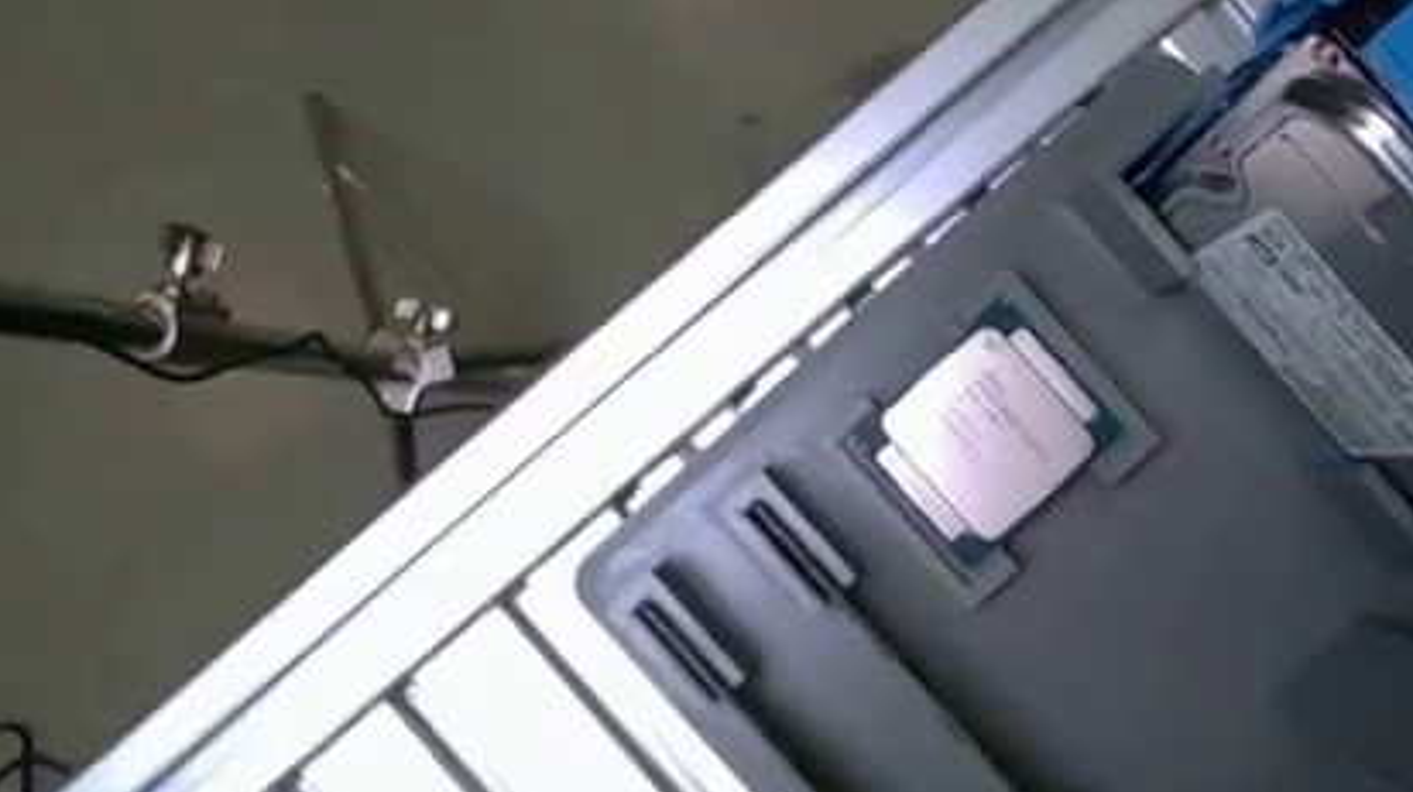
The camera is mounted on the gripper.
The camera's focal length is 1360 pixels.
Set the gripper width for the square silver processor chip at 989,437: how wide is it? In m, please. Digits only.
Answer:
0.049
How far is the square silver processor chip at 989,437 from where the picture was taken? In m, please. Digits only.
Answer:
0.329
